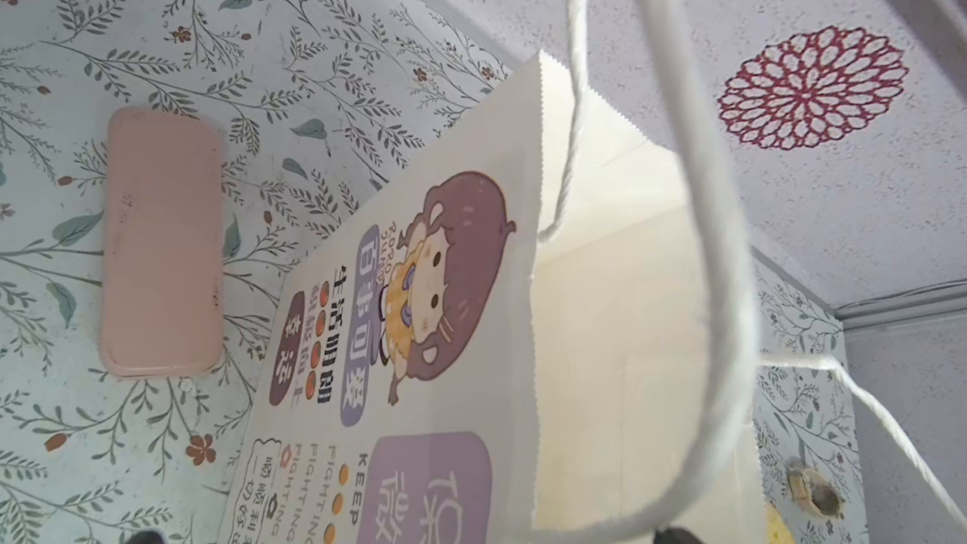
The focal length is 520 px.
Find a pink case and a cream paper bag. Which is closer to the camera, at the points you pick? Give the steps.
Pink case: pixel (165, 228), depth: about 33.1 cm
Cream paper bag: pixel (474, 356), depth: about 16.0 cm
Depths: 16.0 < 33.1
Closer: cream paper bag
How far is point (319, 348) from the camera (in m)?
0.279
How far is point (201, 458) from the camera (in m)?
0.333
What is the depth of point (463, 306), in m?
0.174
